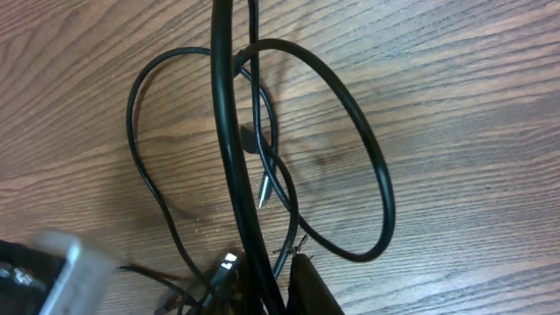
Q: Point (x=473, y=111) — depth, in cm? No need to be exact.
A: 22 centimetres
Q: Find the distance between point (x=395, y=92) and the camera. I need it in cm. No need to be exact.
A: 23 centimetres
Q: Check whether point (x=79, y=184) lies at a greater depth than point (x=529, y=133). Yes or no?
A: yes
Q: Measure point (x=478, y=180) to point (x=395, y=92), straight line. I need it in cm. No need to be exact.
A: 8 centimetres
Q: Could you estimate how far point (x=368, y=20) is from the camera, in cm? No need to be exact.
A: 22 centimetres
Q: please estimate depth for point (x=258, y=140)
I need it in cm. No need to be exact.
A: 25 centimetres
